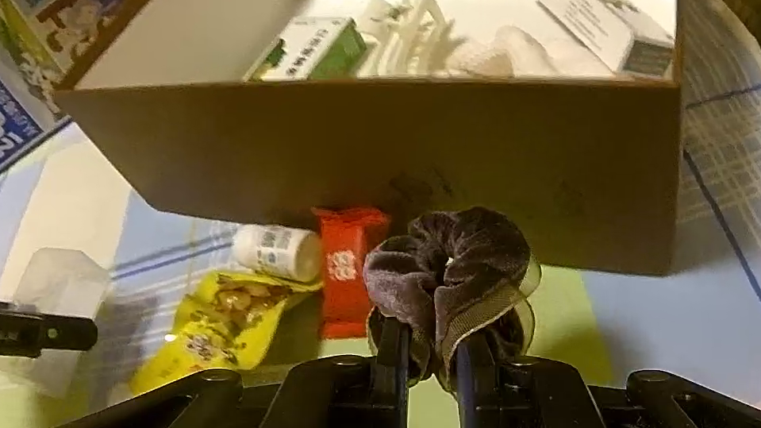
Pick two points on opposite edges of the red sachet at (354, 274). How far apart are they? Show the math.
Real span ≈ 6.3 cm
Opposite edges: (351, 209), (358, 337)
Span in pixels = √((358 - 351)² + (337 - 209)²) = 128 px
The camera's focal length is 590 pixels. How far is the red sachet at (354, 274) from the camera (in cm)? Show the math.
Depth = focal length × real span / span in pixels = 590 × 6.3 / 128 = 29.0 cm
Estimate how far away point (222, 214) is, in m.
0.358
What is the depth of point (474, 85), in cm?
19.7
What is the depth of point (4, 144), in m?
0.490
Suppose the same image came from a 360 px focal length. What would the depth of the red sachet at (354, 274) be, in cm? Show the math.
Depth = focal length × real span / span in pixels = 360 × 6.3 / 128 = 17.7 cm
